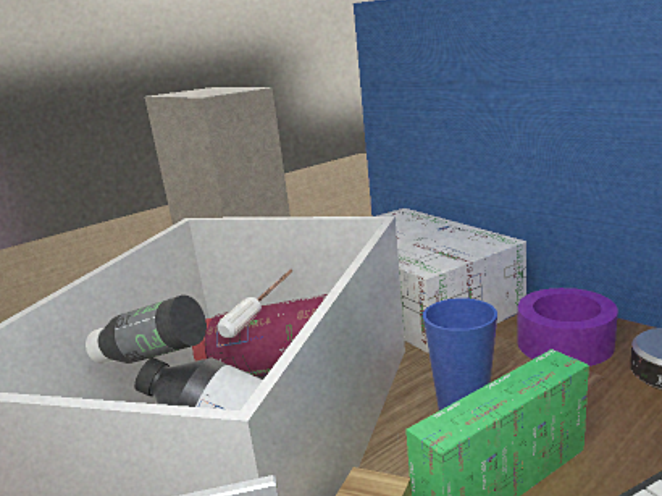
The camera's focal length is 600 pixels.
**From where this photo was taken, how far away is the bottle at [149, 332], in inches? Number only.**
19.2

**Which object, the screwdriver at [244, 312] or the box at [496, 445], has more distance to the camera?**
screwdriver

**Checking: how far is the cup at [460, 348] from my camera right now, in inches? Number only.**
20.9

**Quick one: depth of the spot at pixel [533, 446], in inches? Number only.**
18.3

